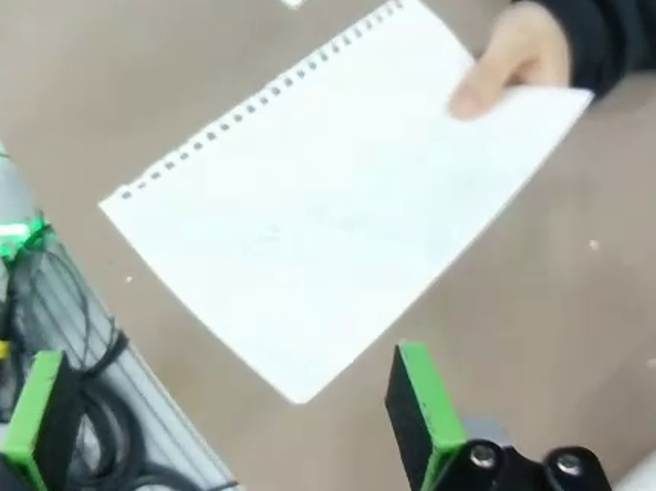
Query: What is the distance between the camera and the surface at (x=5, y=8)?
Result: The surface at (x=5, y=8) lies at roughly 60.4 centimeters from the camera.
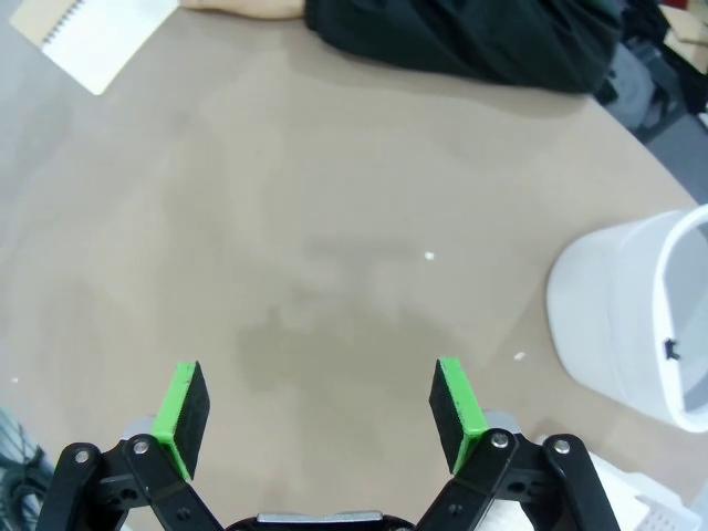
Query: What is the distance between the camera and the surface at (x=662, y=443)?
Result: The surface at (x=662, y=443) lies at roughly 29.3 centimeters from the camera.
